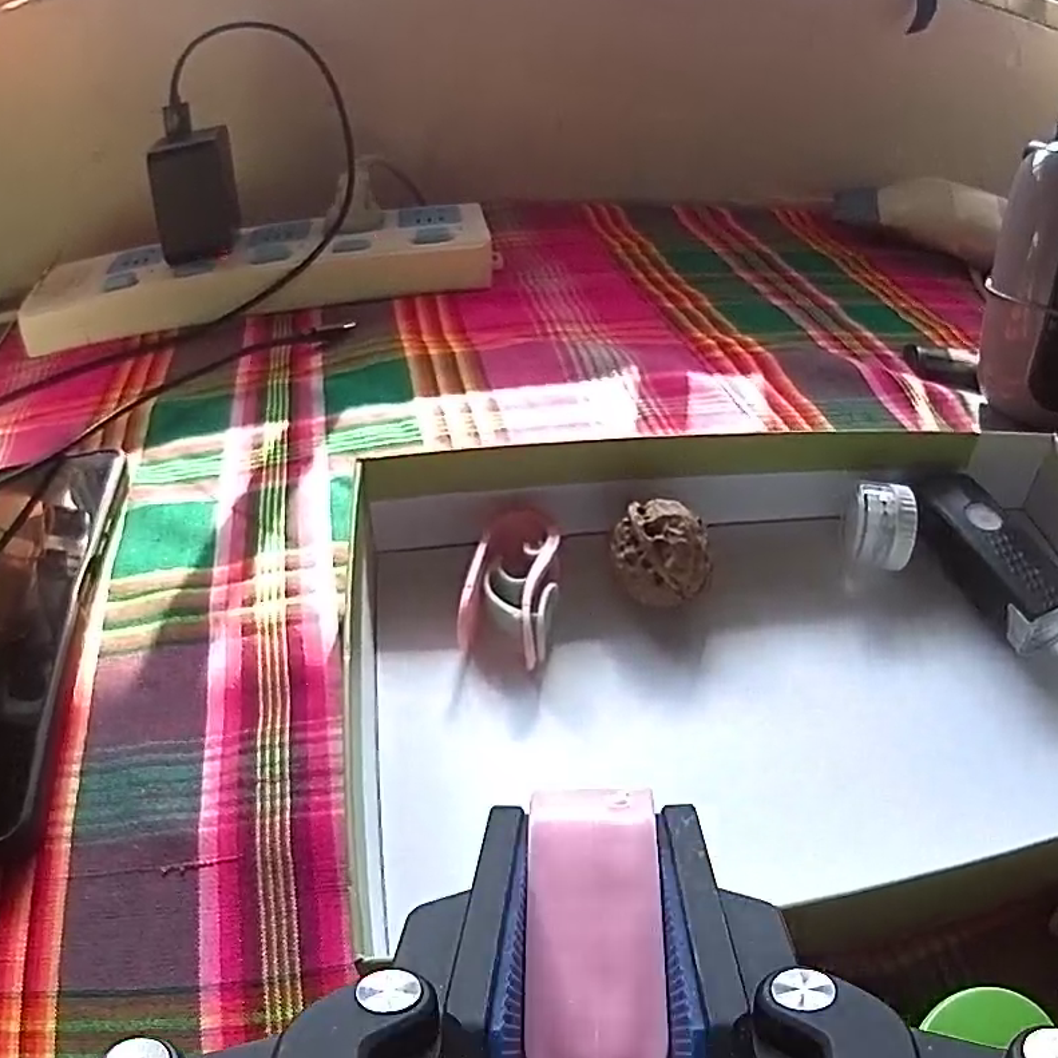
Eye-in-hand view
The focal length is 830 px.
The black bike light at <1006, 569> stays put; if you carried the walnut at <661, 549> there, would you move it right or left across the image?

Right.

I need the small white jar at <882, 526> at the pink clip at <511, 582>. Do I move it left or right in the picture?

Left.

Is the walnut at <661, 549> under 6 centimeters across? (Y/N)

Y.

